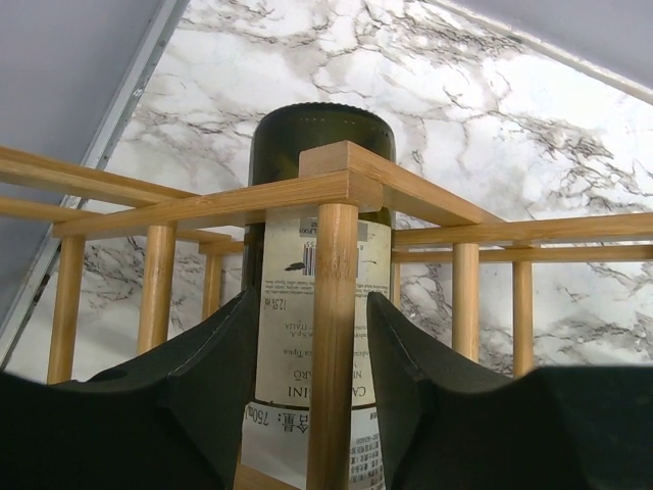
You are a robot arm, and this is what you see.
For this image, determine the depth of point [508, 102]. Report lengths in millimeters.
About 392 mm from the camera.

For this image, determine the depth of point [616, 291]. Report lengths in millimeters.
About 383 mm from the camera.

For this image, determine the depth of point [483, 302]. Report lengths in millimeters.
About 367 mm from the camera.

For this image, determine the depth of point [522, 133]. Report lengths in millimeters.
About 390 mm from the camera.

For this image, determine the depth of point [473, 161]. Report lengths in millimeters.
About 381 mm from the camera.

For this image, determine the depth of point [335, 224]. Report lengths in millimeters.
About 130 mm from the camera.

